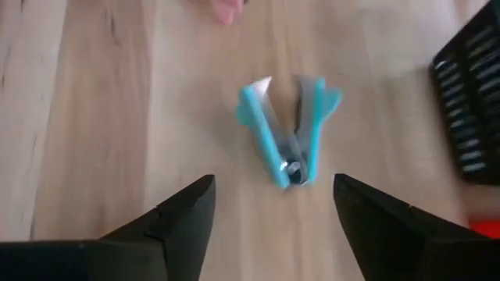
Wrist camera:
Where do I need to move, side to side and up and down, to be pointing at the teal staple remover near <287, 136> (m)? 0.007 metres right / 0.010 metres up
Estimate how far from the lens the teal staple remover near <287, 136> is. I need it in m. about 0.136 metres
